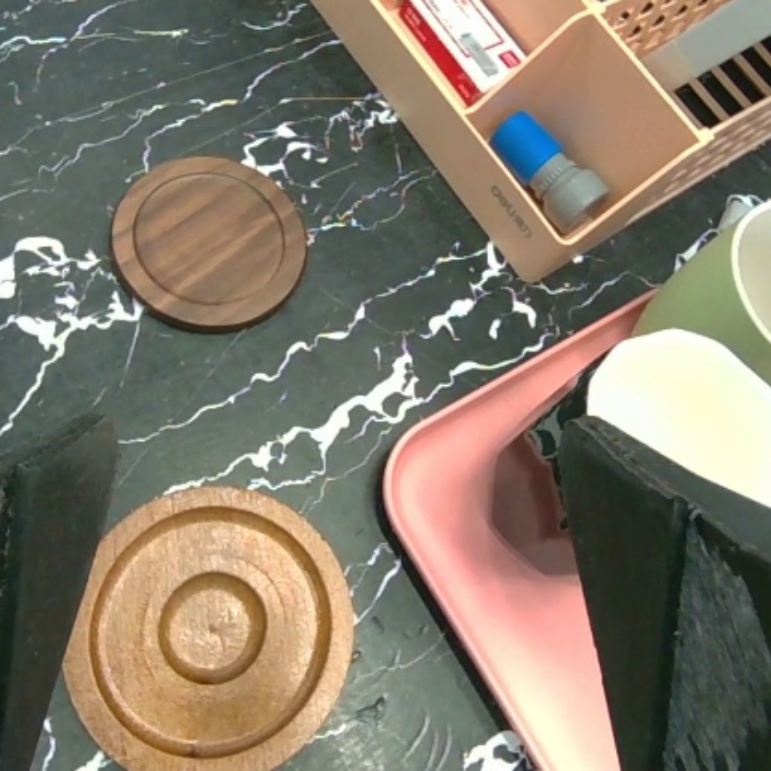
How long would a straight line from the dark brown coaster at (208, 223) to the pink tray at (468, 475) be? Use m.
0.17 meters
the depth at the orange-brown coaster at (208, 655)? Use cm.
30 centimeters
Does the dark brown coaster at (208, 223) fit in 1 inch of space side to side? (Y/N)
N
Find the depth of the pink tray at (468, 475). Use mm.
359 millimeters
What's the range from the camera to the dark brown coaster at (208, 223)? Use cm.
37 centimeters
